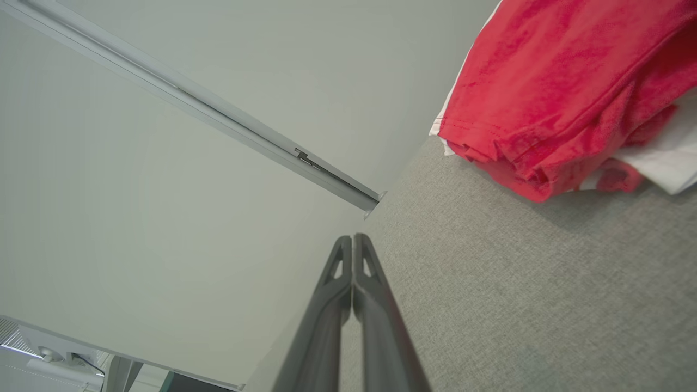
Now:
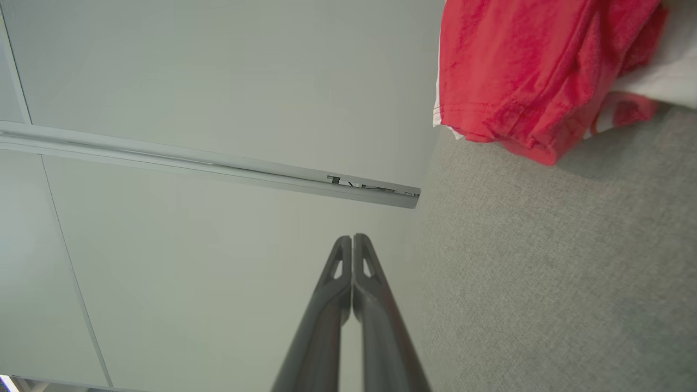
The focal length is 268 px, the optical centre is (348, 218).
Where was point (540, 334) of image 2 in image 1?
[471, 352]
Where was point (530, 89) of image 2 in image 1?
[549, 126]
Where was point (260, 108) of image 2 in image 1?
[251, 49]
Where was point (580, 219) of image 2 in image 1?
[541, 259]
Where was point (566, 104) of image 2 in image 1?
[579, 150]
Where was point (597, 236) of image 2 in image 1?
[551, 278]
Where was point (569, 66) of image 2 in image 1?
[592, 118]
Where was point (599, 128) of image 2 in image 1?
[582, 186]
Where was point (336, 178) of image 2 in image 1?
[303, 154]
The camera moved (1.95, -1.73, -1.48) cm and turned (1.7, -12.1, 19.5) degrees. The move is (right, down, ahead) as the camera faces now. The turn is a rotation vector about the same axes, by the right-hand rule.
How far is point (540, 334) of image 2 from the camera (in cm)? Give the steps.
Same point in image 1: (471, 352)
Lens distortion: small
Corrected for the turn = (471, 352) rotated by (-1.7, 12.1, -19.5) degrees = (598, 316)
Parallax in x = 598 - 540 = 58 px
Pixels from centre = 598 - 348 = 250 px
Depth = (focal length * move right - pixels from centre * move ahead) / parallax = (268 * 1.95 - 250 * (-1.48)) / 58 = (522.6 - (-370)) / 58 = 892.6 / 58 = 15.4 cm
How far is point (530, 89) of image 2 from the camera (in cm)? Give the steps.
Same point in image 1: (549, 126)
Lens distortion: small
Corrected for the turn = (549, 126) rotated by (-1.7, 12.1, -19.5) degrees = (597, 35)
Parallax in x = 597 - 530 = 67 px
Pixels from centre = 597 - 348 = 249 px
Depth = (focal length * move right - pixels from centre * move ahead) / parallax = (268 * 1.95 - 249 * (-1.48)) / 67 = (522.6 - (-368.52)) / 67 = 891.12 / 67 = 13.3 cm
